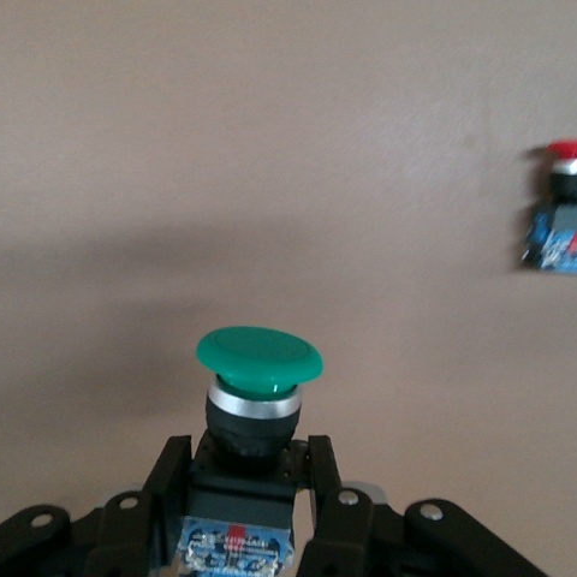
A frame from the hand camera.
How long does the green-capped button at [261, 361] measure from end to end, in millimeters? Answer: roughly 36 millimeters
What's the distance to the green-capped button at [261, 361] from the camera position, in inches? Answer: roughly 5.1 inches
